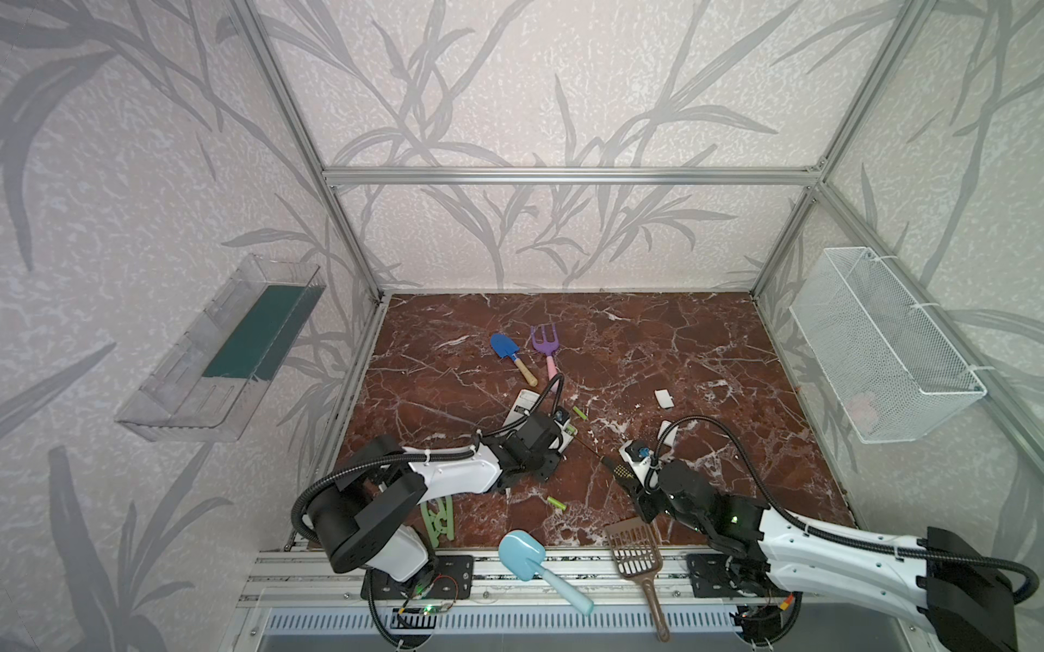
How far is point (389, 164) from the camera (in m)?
0.968
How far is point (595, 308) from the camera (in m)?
1.215
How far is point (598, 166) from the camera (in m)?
0.980
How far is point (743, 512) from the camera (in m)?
0.616
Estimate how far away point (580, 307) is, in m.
1.218
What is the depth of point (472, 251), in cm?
117.7
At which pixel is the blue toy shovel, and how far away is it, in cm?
(503, 345), 114.0 cm
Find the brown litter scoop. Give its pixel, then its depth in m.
(635, 543), 0.794 m
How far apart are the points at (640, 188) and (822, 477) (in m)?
0.796
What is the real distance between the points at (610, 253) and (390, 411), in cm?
74.5
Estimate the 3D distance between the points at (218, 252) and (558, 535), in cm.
81.7
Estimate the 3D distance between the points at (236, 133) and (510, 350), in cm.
72.5
